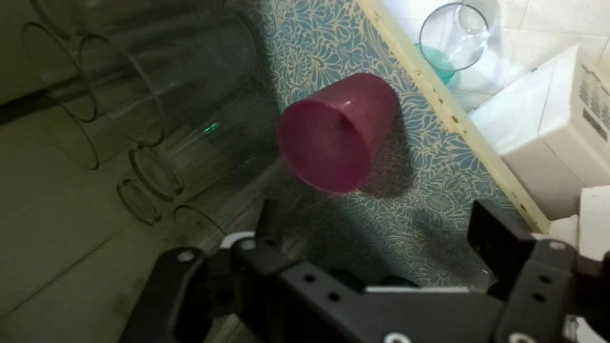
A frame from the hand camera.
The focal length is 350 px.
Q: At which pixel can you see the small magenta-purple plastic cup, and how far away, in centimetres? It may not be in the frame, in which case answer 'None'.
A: 381,103, 26.3 centimeters
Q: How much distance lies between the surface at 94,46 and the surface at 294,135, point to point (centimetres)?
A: I'd say 15.1 centimeters.
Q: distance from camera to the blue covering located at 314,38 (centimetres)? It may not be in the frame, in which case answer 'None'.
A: Roughly 30.2 centimeters from the viewpoint.
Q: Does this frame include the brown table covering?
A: No.
